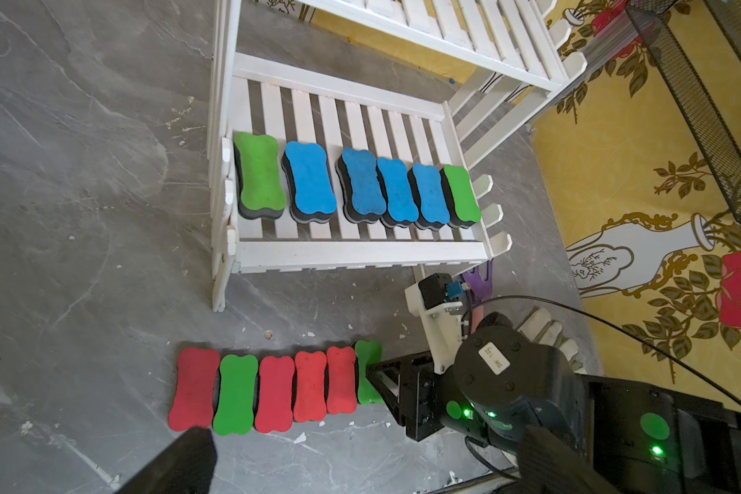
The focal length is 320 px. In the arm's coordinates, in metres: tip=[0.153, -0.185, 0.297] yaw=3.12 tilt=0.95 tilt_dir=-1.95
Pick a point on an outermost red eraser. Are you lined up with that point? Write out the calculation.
Outermost red eraser: pixel (199, 362)
Going straight down, the gripper lands at: (239, 419)
Gap right in the image: about -0.046 m
Gap up in the image: about 0.050 m
Image right, in the arm's axes = (cos(yaw), sin(yaw)) = (cos(3.12), sin(3.12)) = (-1.000, 0.022)
Image up, in the arm's axes = (-sin(yaw), cos(yaw)) = (-0.022, -1.000)
Move = gap right * image right + gap up * image up = -0.046 * (-1.000, 0.022) + 0.050 * (-0.022, -1.000) = (0.045, -0.051) m
Goal = tip + move = (0.153, -0.185) + (0.045, -0.051) = (0.198, -0.236) m
Length of the move = sqrt(0.045^2 + (-0.051)^2) = 0.068 m
Lined up (within 0.02 m)? 0.068 >= 0.02, so no
